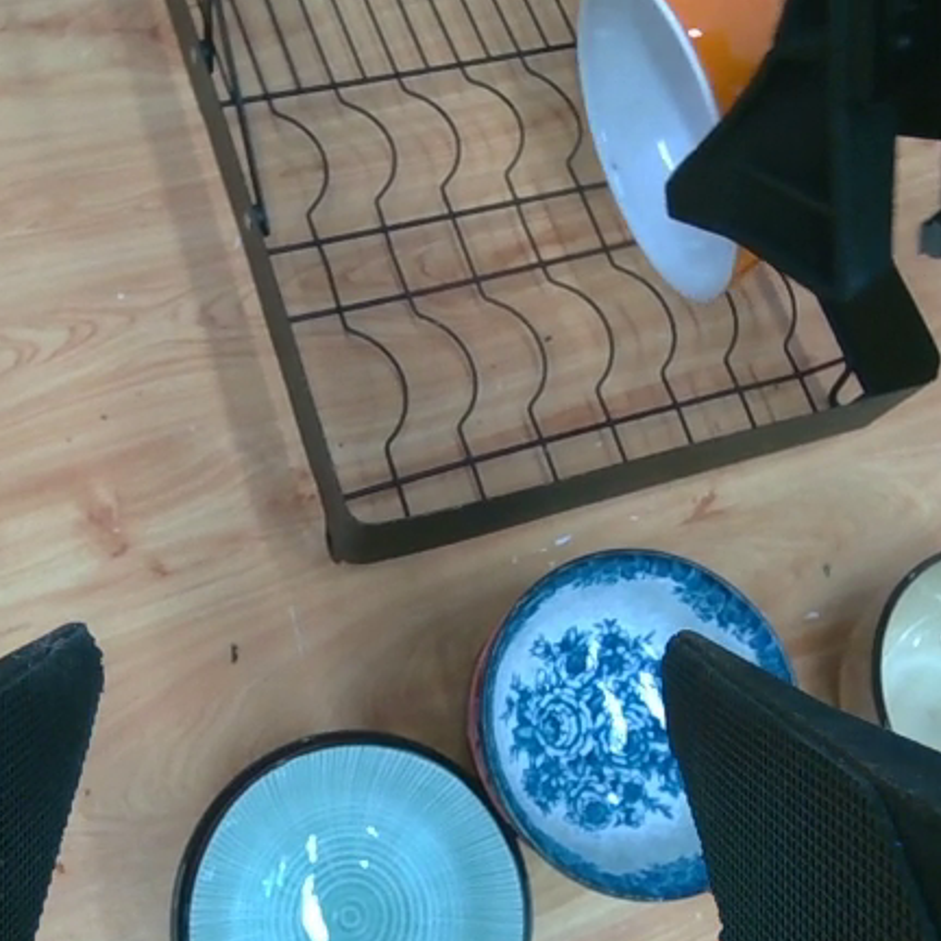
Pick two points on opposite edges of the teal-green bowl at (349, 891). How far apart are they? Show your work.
Real size ≈ 11.5 cm
Opposite edges: (177, 885), (526, 885)
Apparent size = 526 - 177 = 349 px
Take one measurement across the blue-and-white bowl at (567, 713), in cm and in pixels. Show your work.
Real size ≈ 11.8 cm
Opposite edges: (555, 868), (683, 561)
Apparent size = sqrt((683 - 555)^2 + (868 - 561)^2) = 333 px
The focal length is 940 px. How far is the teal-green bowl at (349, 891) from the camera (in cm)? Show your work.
Distance from the camera = focal length * real size / apparent size = 940 * 11.5 / 349 = 31.0 cm
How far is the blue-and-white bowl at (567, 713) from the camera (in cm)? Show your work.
Distance from the camera = focal length * real size / apparent size = 940 * 11.8 / 333 = 33.3 cm
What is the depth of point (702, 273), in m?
0.348
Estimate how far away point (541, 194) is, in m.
0.497
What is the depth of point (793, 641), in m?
0.442
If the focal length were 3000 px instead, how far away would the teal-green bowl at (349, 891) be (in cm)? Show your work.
Distance from the camera = focal length * real size / apparent size = 3000 * 11.5 / 349 = 98.9 cm
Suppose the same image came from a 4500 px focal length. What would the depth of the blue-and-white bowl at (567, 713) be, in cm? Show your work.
Distance from the camera = focal length * real size / apparent size = 4500 * 11.8 / 333 = 159.5 cm
